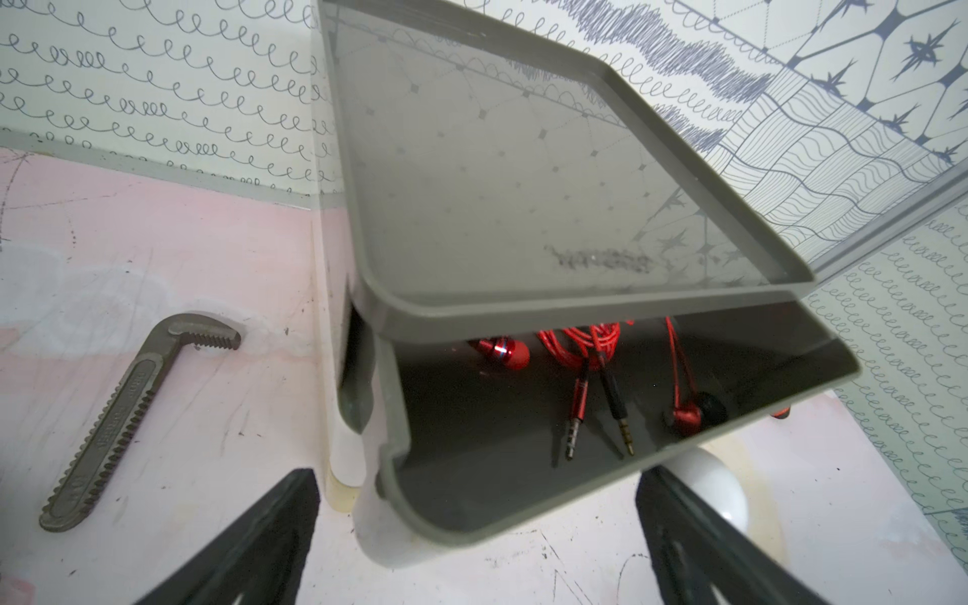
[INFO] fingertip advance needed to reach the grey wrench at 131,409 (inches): 4
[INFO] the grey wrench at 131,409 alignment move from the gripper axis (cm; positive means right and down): (-21, 6)
